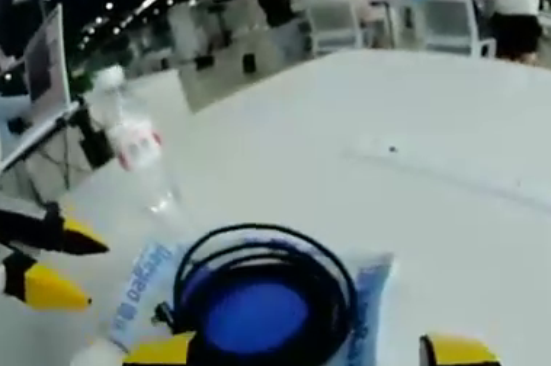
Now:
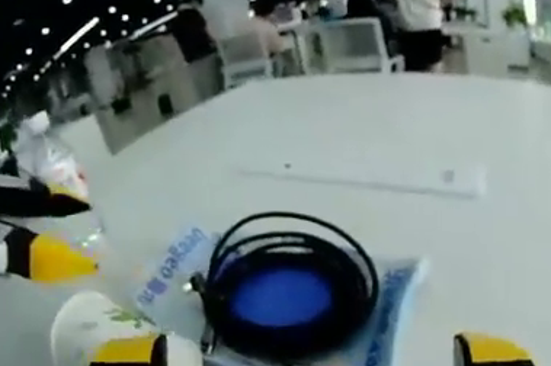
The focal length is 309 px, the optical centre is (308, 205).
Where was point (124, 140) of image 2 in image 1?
[204, 98]
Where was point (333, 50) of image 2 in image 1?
[425, 25]
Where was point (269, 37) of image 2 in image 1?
[360, 6]
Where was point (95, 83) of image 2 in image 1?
[178, 39]
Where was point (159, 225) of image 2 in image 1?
[239, 200]
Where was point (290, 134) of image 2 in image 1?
[390, 113]
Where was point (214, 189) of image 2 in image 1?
[305, 166]
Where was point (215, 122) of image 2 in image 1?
[307, 89]
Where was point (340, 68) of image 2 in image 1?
[431, 46]
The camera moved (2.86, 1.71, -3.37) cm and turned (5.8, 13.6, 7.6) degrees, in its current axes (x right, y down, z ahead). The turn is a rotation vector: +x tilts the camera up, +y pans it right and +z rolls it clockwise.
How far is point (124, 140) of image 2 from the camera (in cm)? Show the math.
In image 1: (204, 98)
Lens distortion: too large to triangulate
Depth ≈ 382.4 cm
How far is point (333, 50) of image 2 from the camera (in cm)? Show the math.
In image 1: (425, 25)
Lens distortion: too large to triangulate
Depth ≈ 214.3 cm
